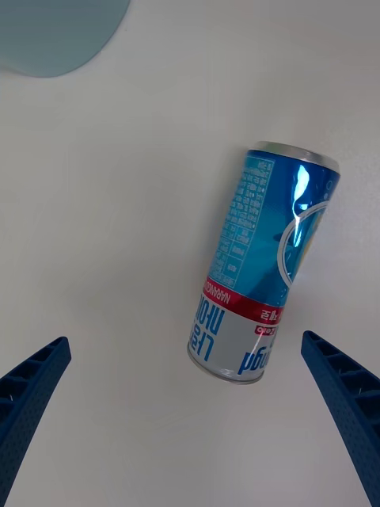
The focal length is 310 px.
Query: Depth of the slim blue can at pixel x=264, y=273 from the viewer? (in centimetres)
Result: approximately 16.3 cm
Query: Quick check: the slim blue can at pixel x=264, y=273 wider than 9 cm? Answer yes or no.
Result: no
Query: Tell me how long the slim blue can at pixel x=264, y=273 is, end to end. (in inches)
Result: approximately 5.1 in
